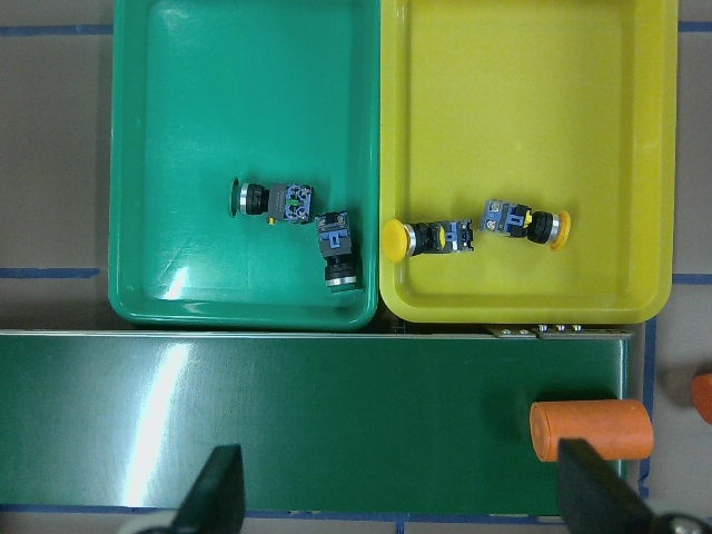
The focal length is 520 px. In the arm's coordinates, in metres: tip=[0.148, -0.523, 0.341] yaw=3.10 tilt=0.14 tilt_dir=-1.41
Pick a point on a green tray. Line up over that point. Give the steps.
Green tray: at (256, 91)
Spot straight below the gripper: (383, 343)
Error right in the image ≈ -0.116 m
Error up in the image ≈ 0.236 m
Image right, in the arm's axes = (cos(yaw), sin(yaw)) = (cos(3.10), sin(3.10)) = (-0.999, 0.042)
Image up, in the arm's axes = (-sin(yaw), cos(yaw)) = (-0.042, -0.999)
Move = error right * image right + error up * image up = -0.116 * (-0.999, 0.042) + 0.236 * (-0.042, -0.999) = (0.106, -0.241) m
Target = tip + move = (0.148, -0.523) + (0.106, -0.241) = (0.254, -0.764) m
Length of the move = sqrt(0.106^2 + (-0.241)^2) = 0.263 m
Lined up before moving (within 0.02 m)? 0.263 >= 0.02, so no
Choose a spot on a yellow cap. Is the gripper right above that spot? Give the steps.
Yellow cap: at (394, 238)
Spot straight below the gripper: (383, 343)
Error right in the image ≈ 0.011 m
Error up in the image ≈ 0.090 m
Image right, in the arm's axes = (cos(yaw), sin(yaw)) = (cos(3.10), sin(3.10)) = (-0.999, 0.042)
Image up, in the arm's axes = (-sin(yaw), cos(yaw)) = (-0.042, -0.999)
Move = error right * image right + error up * image up = 0.011 * (-0.999, 0.042) + 0.090 * (-0.042, -0.999) = (-0.015, -0.089) m
Target = tip + move = (0.148, -0.523) + (-0.015, -0.089) = (0.133, -0.612) m
Length of the move = sqrt((-0.015)^2 + (-0.089)^2) = 0.090 m
Lined up (within 0.02 m)? 0.090 >= 0.02, so no
